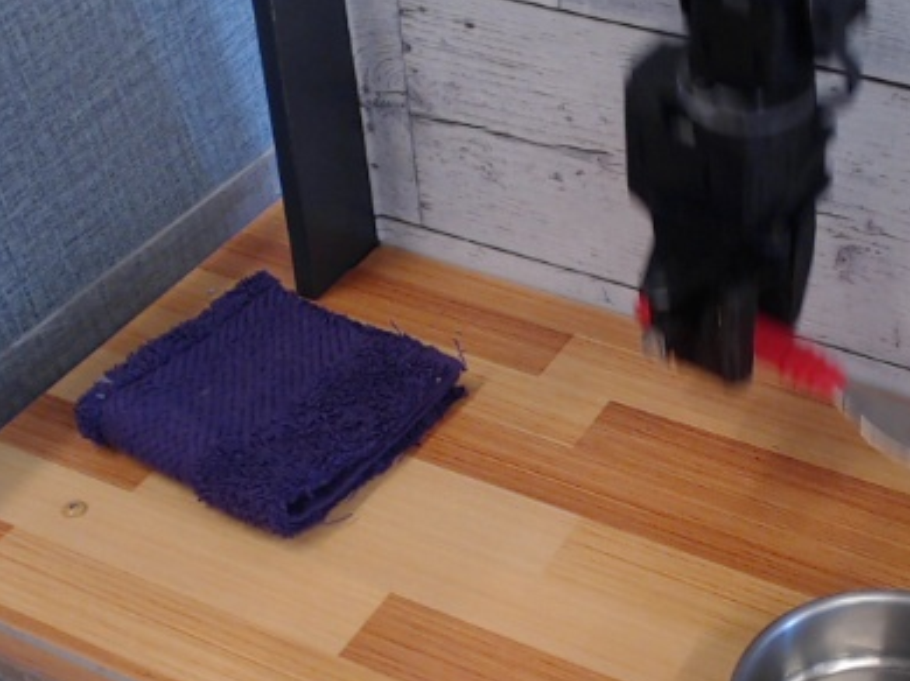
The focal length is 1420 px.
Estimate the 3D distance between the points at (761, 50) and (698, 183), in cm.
5.4
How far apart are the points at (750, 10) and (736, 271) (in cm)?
9.5
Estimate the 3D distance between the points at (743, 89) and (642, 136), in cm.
4.3
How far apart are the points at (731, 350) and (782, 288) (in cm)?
4.0
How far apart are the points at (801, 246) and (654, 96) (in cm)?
7.8
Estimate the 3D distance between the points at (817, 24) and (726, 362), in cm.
12.1
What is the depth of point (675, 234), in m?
0.442
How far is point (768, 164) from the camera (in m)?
0.426
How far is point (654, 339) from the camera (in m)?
0.444
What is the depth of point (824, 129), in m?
0.470
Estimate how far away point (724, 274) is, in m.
0.451
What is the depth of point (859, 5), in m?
0.408
